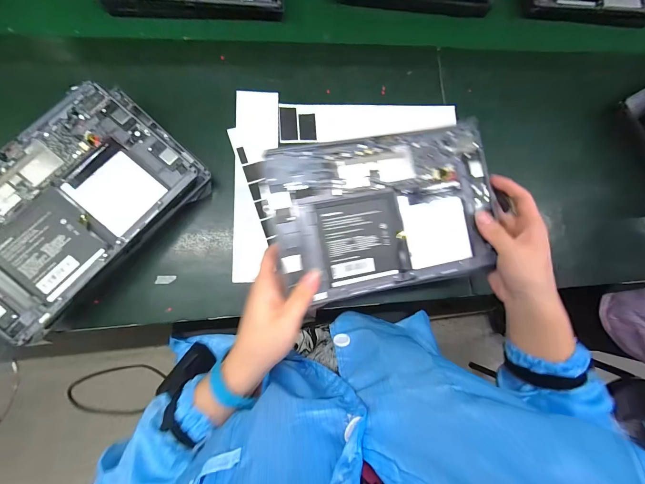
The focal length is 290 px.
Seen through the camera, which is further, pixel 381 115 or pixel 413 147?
pixel 381 115

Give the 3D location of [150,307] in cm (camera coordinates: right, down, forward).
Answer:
(-21.8, 8.3, 37.1)

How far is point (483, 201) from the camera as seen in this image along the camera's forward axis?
1.145 feet

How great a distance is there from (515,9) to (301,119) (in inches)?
16.52

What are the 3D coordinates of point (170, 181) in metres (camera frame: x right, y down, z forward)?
(-0.178, -0.071, 0.344)

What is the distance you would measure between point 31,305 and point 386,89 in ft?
1.70

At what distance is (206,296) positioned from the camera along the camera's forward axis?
0.38m

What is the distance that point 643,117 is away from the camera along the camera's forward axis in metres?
0.44

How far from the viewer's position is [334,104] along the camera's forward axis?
0.43m

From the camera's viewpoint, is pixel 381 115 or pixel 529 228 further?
pixel 381 115

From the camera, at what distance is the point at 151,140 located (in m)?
0.35

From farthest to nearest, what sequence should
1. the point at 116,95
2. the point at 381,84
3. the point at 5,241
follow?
the point at 381,84 > the point at 116,95 > the point at 5,241

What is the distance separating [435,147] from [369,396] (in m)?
0.27

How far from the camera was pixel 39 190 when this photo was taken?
322 mm

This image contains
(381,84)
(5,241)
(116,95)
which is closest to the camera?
(5,241)

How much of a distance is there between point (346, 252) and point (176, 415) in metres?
0.23

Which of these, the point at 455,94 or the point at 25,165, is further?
the point at 455,94

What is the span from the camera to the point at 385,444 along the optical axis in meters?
0.20

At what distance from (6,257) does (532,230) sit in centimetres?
56.4

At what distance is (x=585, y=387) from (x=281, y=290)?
34.6 cm

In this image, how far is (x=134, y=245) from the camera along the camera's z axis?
0.35 metres

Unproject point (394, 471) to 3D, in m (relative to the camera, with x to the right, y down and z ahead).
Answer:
(0.045, 0.143, 0.182)

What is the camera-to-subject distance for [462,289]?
0.43m
